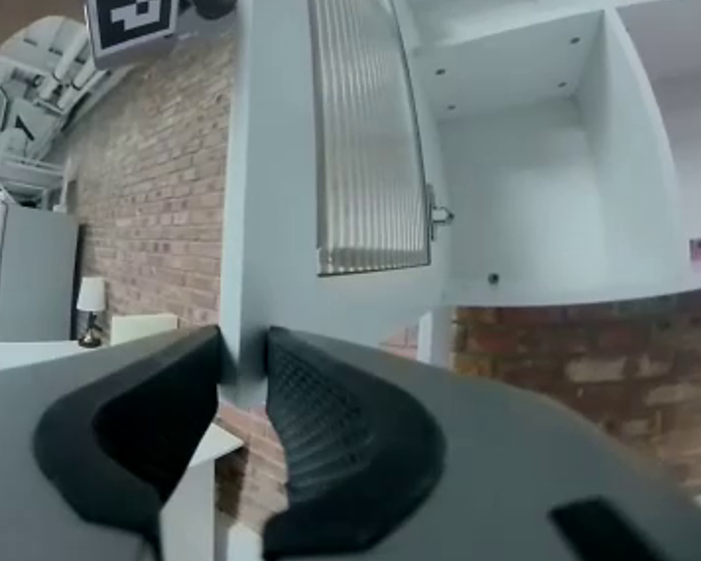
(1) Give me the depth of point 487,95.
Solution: Depth: 0.447 m.
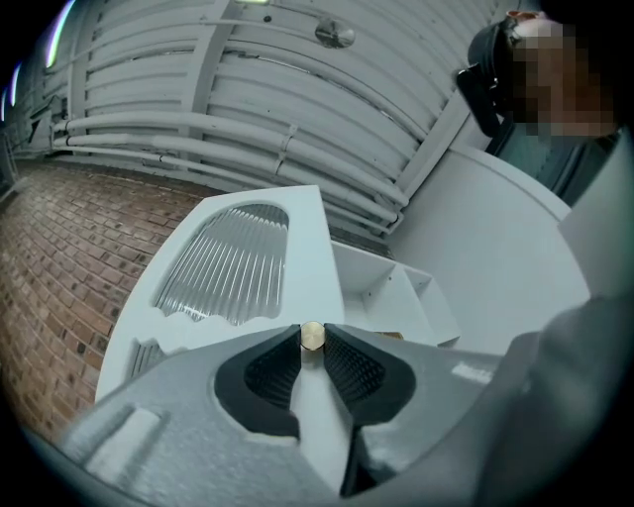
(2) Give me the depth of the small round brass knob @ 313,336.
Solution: Depth: 0.106 m.
